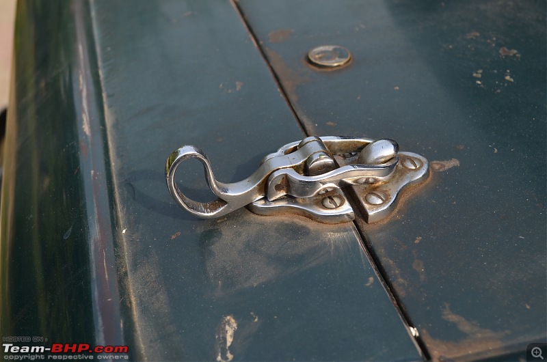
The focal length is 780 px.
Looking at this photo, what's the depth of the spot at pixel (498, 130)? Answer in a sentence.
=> The camera is 15.9 in from the spot at pixel (498, 130).
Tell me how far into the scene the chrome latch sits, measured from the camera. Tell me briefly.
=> 14.6 in from the camera.
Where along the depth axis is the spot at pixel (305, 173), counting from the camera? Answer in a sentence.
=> The camera is 14.9 in from the spot at pixel (305, 173).
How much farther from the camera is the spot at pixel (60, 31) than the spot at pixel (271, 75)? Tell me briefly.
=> About 3.1 in further away.
